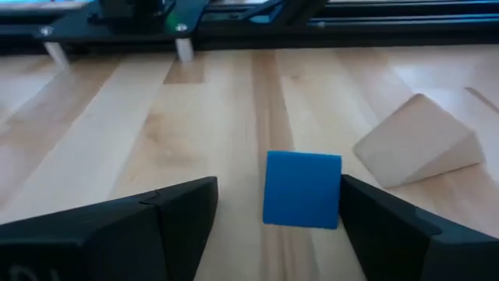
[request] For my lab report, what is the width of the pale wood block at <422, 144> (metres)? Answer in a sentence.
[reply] The real-world width of the pale wood block at <422, 144> is close to 0.043 m.
